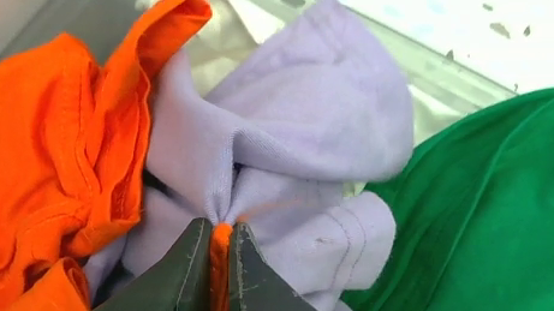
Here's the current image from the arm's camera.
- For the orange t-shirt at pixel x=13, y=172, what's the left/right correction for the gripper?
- The arm's lateral step to align the jaws with the orange t-shirt at pixel x=13, y=172 is 100 millimetres to the left.
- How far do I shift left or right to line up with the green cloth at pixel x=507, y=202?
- The lateral move that lines the hand up with the green cloth at pixel x=507, y=202 is 131 millimetres to the right.
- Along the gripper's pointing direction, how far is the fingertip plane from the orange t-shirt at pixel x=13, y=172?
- In the gripper's forward direction, the gap from the tips to the orange t-shirt at pixel x=13, y=172 measures 58 millimetres.
